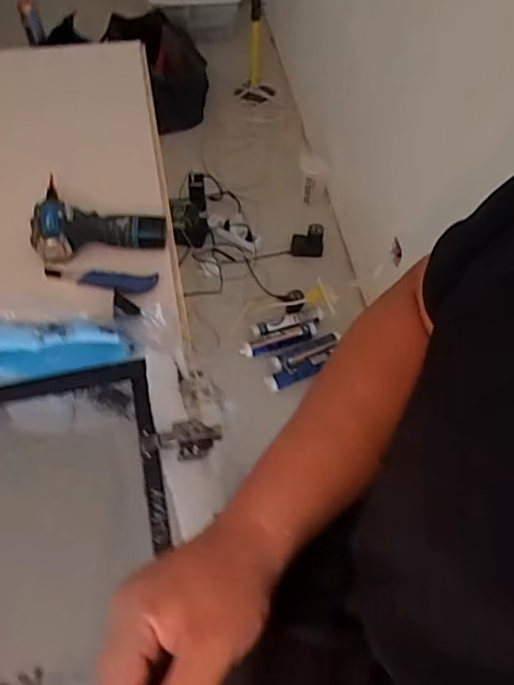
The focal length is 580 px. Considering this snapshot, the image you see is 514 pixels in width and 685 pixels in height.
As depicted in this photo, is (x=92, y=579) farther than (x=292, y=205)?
No

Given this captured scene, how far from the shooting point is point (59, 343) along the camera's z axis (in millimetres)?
764

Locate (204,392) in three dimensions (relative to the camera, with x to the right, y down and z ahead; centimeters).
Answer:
(-7.3, 6.9, 82.2)

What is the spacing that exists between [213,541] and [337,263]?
5.459 ft

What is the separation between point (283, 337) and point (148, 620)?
142.6 cm

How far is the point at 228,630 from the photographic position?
1.046ft

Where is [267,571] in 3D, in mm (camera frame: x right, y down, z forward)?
(6, 135, 345)

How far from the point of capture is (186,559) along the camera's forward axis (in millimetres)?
341

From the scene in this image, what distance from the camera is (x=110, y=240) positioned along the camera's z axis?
94.7cm

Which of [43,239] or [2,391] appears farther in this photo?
[43,239]

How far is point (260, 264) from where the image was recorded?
6.436 ft

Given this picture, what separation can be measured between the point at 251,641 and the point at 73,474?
497 millimetres

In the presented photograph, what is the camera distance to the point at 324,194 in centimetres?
208.5

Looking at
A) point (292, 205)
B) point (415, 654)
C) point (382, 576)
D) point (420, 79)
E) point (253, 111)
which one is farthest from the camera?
point (253, 111)

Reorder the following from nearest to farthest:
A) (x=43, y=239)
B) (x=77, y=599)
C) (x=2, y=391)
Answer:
(x=77, y=599) → (x=2, y=391) → (x=43, y=239)

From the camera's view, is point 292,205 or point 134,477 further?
point 292,205

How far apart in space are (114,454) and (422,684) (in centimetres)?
59.2

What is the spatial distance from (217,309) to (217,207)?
0.452m

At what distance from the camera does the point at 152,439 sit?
0.721m

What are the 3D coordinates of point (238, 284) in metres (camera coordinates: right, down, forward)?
(-0.061, -0.195, 1.914)

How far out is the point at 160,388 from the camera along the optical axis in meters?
0.794

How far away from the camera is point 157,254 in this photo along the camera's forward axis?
95.2 cm

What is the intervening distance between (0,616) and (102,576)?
117 millimetres
